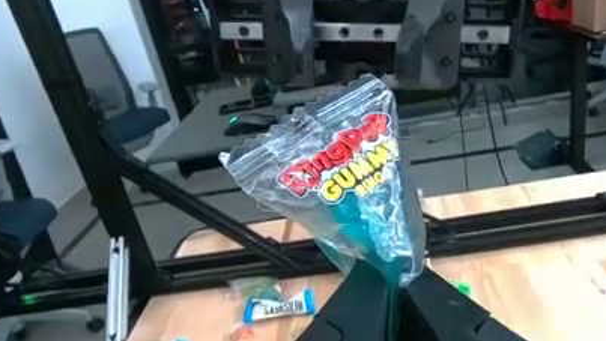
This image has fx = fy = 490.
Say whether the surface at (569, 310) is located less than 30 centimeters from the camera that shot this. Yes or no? No
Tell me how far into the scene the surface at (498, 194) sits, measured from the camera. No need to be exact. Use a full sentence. The surface at (498, 194) lies at roughly 80 centimeters from the camera.
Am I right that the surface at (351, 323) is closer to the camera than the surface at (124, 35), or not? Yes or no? Yes
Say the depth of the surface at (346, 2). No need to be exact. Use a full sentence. The estimated depth of the surface at (346, 2) from the camera is 29 centimeters.
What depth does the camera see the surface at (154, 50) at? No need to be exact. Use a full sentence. The distance from the camera to the surface at (154, 50) is 376 centimeters.
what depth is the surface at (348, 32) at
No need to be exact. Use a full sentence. The surface at (348, 32) appears at a camera distance of 29 centimeters.
